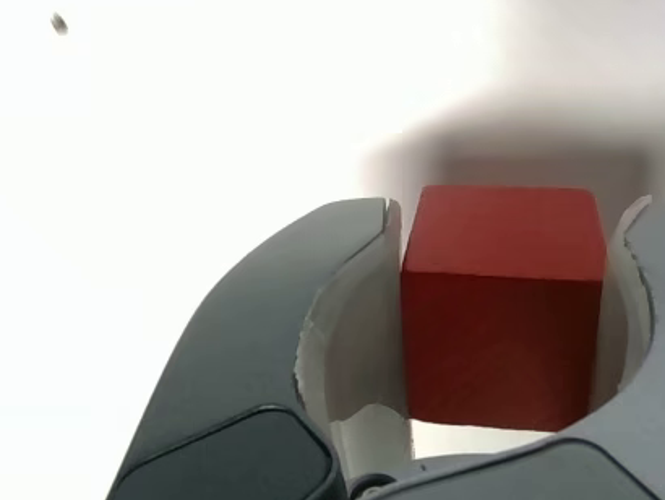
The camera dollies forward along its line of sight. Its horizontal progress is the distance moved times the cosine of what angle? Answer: 56 degrees
